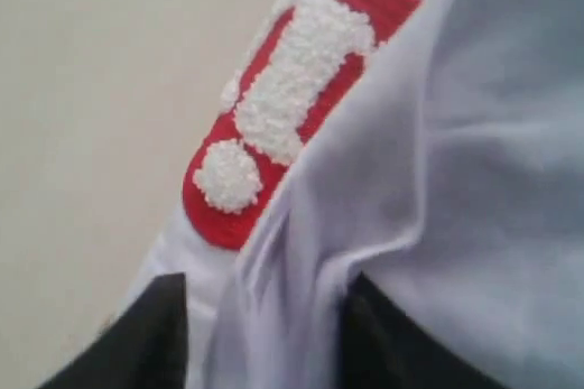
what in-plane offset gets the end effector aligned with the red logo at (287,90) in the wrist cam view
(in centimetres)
right 0.9 centimetres, then up 3.7 centimetres
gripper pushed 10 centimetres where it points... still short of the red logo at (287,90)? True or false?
false
